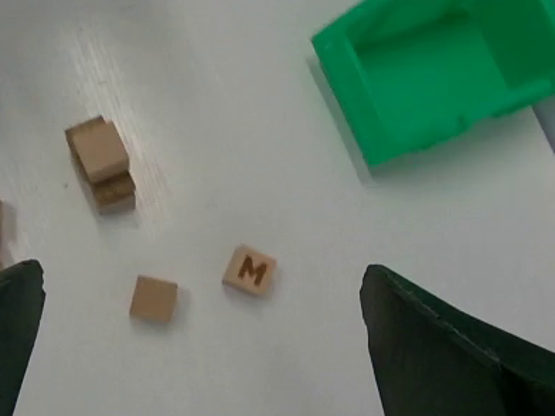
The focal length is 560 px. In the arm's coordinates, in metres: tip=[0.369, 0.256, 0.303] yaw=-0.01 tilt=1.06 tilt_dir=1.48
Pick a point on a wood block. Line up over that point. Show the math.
Wood block: at (155, 297)
Spot straight below the gripper: (162, 295)
Error right in the picture ≈ -0.005 m
Error up in the picture ≈ -0.002 m
Picture right, in the arm's axes = (cos(yaw), sin(yaw)) = (cos(-0.01), sin(-0.01)) = (1.000, -0.010)
Picture up, in the arm's axes = (-sin(yaw), cos(yaw)) = (0.010, 1.000)
Move = error right · picture right + error up · picture up = -0.005 · (1.000, -0.010) + (-0.002) · (0.010, 1.000) = (-0.005, -0.002) m
Target = tip + move = (0.369, 0.256) + (-0.005, -0.002) = (0.364, 0.254) m
Distance to move = √((-0.005)² + (-0.002)²) = 0.005 m
Lined up to begin with (within 0.02 m)? 0.005 < 0.02, so yes
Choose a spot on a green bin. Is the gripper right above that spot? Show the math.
Green bin: at (446, 50)
Spot straight below the gripper: (162, 295)
Error right in the picture ≈ 0.251 m
Error up in the picture ≈ 0.222 m
Picture right, in the arm's axes = (cos(yaw), sin(yaw)) = (cos(-0.01), sin(-0.01)) = (1.000, -0.010)
Picture up, in the arm's axes = (-sin(yaw), cos(yaw)) = (0.010, 1.000)
Move = error right · picture right + error up · picture up = 0.251 · (1.000, -0.010) + 0.222 · (0.010, 1.000) = (0.253, 0.219) m
Target = tip + move = (0.369, 0.256) + (0.253, 0.219) = (0.622, 0.475) m
Distance to move = √(0.253² + 0.219²) = 0.335 m
Lined up (within 0.02 m)? 0.335 ≥ 0.02, so no
